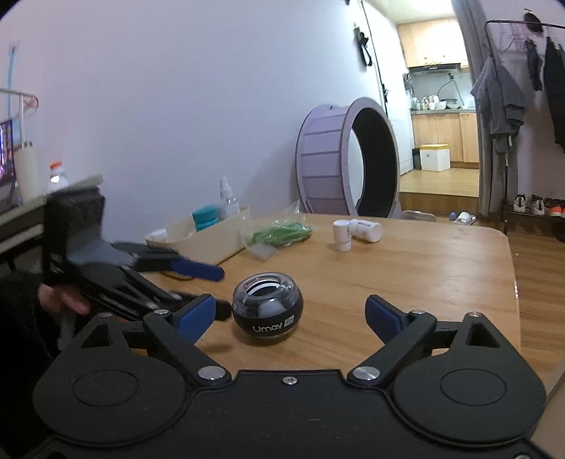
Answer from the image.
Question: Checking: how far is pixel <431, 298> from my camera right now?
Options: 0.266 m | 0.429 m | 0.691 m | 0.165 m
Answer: 0.266 m

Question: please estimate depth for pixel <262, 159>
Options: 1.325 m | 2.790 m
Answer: 1.325 m

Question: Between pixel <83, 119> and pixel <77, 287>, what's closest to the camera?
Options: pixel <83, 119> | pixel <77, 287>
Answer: pixel <77, 287>

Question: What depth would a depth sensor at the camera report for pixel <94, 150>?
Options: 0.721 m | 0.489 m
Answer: 0.721 m

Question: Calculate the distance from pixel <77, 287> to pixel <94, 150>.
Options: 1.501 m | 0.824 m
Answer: 0.824 m

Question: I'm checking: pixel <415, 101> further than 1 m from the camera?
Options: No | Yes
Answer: Yes

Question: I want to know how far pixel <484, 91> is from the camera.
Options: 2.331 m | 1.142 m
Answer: 1.142 m

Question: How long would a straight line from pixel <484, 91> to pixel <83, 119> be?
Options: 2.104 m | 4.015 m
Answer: 2.104 m

